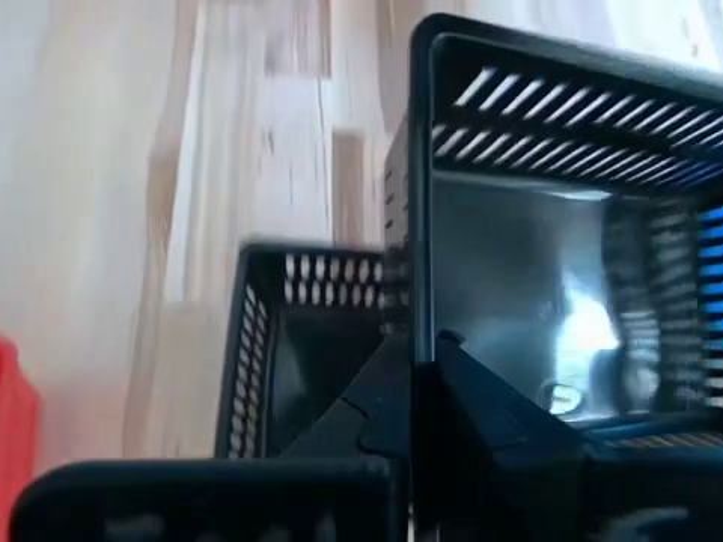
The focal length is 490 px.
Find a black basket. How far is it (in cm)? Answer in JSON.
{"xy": [609, 187], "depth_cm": 19.8}
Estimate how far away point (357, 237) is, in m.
0.28
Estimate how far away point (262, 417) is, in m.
0.23
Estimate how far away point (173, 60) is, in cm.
29.8
